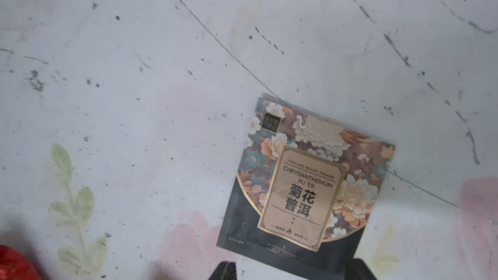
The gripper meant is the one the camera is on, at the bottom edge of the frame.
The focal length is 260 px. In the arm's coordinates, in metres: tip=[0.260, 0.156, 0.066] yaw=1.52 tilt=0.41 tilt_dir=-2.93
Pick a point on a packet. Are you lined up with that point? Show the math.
Packet: at (312, 168)
Spot straight below the gripper: (300, 213)
Error right in the image ≈ 0.008 m
Error up in the image ≈ 0.025 m
Image right, in the arm's axes = (cos(yaw), sin(yaw)) = (cos(1.52), sin(1.52)) = (0.051, 0.999)
Image up, in the arm's axes = (-sin(yaw), cos(yaw)) = (-0.999, 0.051)
Move = error right · image right + error up · image up = 0.008 · (0.051, 0.999) + 0.025 · (-0.999, 0.051) = (-0.025, 0.009) m
Goal = tip + move = (0.260, 0.156) + (-0.025, 0.009) = (0.235, 0.165) m
Distance to move = √((-0.025)² + 0.009²) = 0.027 m
Lined up (within 0.02 m)? 0.027 ≥ 0.02, so no
